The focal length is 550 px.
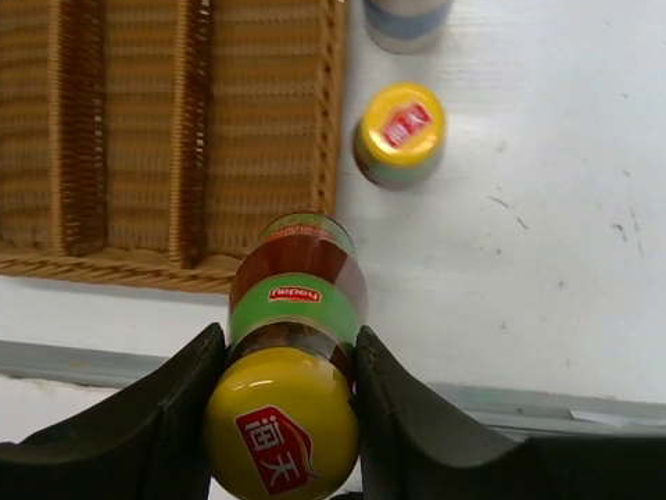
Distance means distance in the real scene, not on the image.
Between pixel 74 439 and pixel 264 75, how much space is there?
14.32 inches

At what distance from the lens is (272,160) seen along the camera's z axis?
1.332ft

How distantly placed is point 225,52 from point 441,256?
21.8 centimetres

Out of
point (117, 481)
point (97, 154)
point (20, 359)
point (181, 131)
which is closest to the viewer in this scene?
point (117, 481)

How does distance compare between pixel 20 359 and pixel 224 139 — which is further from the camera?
pixel 20 359

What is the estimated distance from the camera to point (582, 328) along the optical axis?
15.89 inches

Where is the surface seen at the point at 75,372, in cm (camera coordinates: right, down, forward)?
(-22.0, 10.5, 45.1)

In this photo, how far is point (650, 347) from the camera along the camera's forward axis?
1.314 ft

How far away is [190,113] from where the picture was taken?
0.369m

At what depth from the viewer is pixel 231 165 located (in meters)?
0.410

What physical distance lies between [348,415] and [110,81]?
0.384 metres

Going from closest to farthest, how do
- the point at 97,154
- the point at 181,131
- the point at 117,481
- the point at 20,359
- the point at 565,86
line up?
the point at 117,481 < the point at 181,131 < the point at 565,86 < the point at 97,154 < the point at 20,359

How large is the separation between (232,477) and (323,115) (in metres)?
0.277

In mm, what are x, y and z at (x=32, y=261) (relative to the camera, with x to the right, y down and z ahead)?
(-214, 8, 377)

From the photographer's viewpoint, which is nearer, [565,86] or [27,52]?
[565,86]

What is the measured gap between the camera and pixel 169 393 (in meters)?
0.093

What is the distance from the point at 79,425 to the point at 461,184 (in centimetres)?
35.6

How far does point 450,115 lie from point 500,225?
3.42 inches

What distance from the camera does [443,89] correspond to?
0.394m

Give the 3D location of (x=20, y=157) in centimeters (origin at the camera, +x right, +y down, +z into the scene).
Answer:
(-24.8, -7.3, 42.3)

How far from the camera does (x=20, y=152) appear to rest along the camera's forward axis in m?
0.423

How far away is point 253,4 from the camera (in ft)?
1.297
